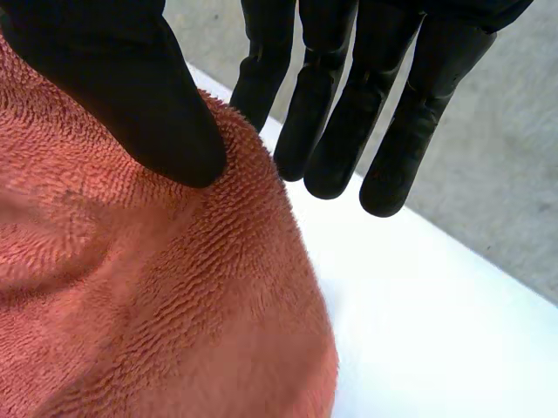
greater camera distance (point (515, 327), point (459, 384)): point (515, 327)
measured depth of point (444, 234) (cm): 52.7
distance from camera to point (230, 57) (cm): 64.1
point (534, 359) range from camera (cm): 38.2
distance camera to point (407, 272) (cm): 41.9
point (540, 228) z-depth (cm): 47.7
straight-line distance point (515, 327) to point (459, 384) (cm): 16.3
